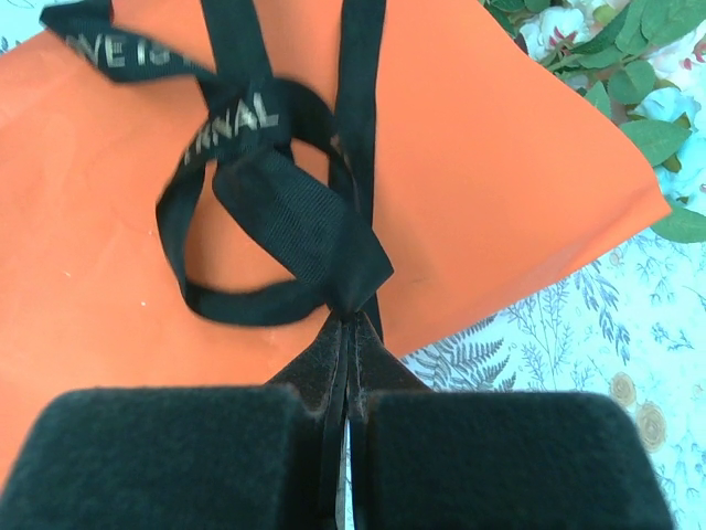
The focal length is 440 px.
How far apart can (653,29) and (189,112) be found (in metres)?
0.30

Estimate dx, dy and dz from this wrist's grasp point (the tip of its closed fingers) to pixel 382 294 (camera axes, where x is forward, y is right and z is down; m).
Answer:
(0.085, 0.016, -0.002)

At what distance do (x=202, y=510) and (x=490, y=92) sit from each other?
0.884 feet

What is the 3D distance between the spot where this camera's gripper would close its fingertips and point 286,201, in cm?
4.8

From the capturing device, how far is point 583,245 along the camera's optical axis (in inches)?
10.88

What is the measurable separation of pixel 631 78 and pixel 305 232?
29.0 cm

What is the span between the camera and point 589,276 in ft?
1.13

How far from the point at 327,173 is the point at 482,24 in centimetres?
13.6

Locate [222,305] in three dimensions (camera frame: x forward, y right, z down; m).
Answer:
(0.204, -0.063, 0.020)

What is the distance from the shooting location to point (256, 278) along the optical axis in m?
0.21

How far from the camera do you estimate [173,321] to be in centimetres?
20.1

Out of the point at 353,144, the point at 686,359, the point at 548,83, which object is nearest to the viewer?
the point at 353,144

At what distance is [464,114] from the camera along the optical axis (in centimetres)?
25.1

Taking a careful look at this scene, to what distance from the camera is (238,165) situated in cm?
16.1

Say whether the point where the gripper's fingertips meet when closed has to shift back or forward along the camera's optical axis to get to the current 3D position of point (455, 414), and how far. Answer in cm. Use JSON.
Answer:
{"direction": "back", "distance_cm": 11.6}

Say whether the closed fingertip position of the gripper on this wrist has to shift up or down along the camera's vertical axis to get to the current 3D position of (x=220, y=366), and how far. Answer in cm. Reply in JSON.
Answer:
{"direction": "down", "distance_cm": 3.0}

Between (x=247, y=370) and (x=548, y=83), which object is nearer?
(x=247, y=370)

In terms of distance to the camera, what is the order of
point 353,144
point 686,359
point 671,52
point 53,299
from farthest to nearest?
point 686,359 > point 671,52 > point 353,144 > point 53,299

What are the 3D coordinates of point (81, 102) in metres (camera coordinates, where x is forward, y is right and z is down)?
(0.187, -0.119, -0.070)

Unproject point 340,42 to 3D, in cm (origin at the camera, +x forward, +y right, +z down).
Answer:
(23.0, -0.8, -11.8)

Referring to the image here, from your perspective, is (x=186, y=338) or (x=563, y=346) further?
(x=563, y=346)

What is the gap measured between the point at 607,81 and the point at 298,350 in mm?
285

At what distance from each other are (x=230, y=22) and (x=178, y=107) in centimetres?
4.5

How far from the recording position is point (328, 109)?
217 mm

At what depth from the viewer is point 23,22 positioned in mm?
229

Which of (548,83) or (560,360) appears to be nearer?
(548,83)

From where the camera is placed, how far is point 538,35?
12.10 inches
